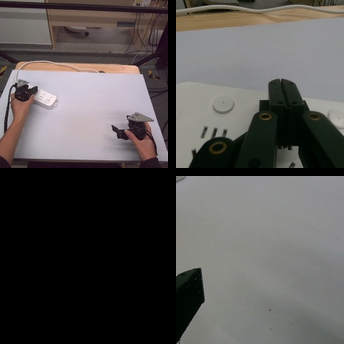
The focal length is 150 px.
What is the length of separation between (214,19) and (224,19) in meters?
0.018

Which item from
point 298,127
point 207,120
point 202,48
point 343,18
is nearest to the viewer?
point 298,127

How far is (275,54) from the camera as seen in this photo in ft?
0.665

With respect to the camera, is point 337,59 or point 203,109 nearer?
point 203,109

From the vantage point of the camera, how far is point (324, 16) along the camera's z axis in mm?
307

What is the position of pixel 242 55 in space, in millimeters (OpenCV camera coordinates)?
(-23, -36, 196)

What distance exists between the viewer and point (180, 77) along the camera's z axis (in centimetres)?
16.4

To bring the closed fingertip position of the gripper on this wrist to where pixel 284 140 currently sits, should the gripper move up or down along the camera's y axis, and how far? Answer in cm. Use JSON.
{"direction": "down", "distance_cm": 2.3}

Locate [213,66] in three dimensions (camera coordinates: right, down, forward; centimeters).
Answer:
(-5.5, -2.1, 17.9)

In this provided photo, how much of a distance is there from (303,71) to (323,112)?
0.082 meters

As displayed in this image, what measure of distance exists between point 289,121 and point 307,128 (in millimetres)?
13

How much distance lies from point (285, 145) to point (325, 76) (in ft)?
0.428

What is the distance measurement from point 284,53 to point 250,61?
0.050m

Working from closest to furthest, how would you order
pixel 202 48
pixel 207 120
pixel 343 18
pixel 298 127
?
pixel 298 127, pixel 207 120, pixel 202 48, pixel 343 18

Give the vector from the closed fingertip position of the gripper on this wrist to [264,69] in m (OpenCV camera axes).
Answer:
(-0.008, -0.024, 0.070)

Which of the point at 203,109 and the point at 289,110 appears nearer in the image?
the point at 289,110

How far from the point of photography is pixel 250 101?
0.376 feet

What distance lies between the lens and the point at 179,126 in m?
0.098

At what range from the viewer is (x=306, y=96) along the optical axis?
0.160 m

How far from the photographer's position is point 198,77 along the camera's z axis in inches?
6.55

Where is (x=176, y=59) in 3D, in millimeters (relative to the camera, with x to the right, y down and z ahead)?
(-100, -30, 183)

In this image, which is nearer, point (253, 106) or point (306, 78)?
point (253, 106)

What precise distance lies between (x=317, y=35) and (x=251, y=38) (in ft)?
0.355

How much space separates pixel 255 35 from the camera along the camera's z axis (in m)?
0.229

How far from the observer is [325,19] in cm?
28.1

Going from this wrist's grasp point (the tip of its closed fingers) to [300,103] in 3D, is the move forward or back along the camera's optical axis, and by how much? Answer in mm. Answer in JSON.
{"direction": "back", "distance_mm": 35}

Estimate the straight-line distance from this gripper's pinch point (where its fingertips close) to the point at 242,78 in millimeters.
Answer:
68
